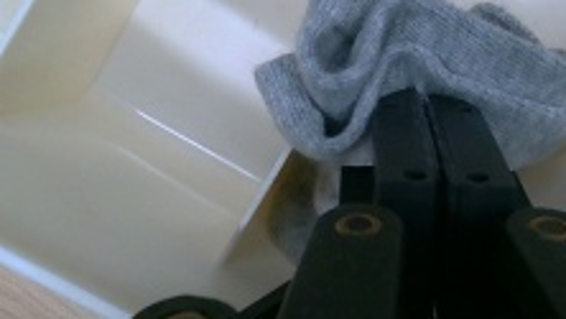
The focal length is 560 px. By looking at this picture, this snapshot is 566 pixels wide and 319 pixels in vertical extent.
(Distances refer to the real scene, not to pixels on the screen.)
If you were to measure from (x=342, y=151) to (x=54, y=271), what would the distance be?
0.048m

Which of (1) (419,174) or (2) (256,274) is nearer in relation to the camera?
(1) (419,174)

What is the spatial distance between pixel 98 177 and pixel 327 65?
5.9cm

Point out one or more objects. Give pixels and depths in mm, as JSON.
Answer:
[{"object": "grey sock", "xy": [424, 54], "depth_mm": 93}]

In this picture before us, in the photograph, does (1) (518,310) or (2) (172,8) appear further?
(2) (172,8)

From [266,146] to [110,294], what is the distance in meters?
0.076

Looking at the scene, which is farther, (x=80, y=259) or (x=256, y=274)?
(x=256, y=274)

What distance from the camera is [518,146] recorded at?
0.307 ft

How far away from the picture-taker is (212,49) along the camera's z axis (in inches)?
6.23

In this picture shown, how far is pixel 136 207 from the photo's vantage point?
0.408 ft

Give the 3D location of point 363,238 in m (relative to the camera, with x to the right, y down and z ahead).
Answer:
(0.010, 0.009, 0.067)

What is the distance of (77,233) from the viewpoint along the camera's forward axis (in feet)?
0.340

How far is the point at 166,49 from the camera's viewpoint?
160 millimetres

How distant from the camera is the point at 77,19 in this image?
0.442ft

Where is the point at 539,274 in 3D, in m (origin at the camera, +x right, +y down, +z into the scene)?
(0.028, 0.013, 0.058)

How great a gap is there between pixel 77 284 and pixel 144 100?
0.264 feet

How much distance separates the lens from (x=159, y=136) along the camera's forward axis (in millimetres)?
161

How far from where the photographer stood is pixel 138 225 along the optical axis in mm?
118
